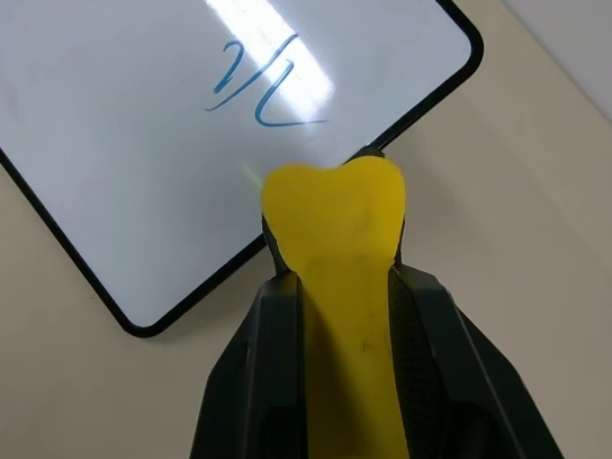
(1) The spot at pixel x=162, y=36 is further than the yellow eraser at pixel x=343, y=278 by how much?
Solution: 0.109m
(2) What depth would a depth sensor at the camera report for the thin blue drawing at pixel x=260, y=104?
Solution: 0.203m
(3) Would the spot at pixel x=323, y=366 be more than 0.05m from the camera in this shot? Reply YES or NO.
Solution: YES
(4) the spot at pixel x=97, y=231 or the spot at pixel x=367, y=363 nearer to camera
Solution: the spot at pixel x=367, y=363
